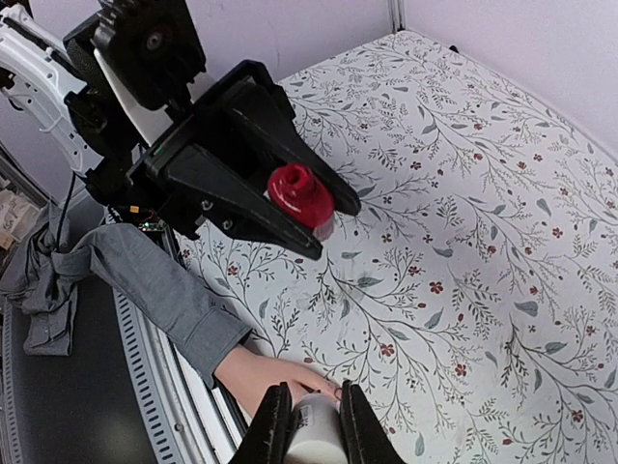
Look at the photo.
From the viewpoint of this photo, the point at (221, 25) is 60 cm away.
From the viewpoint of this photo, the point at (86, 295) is 48 cm away.
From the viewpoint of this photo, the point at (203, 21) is 57 cm away.
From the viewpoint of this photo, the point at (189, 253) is 48 cm away.
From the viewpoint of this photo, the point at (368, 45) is 71 cm away.
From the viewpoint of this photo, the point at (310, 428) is 7 cm away.
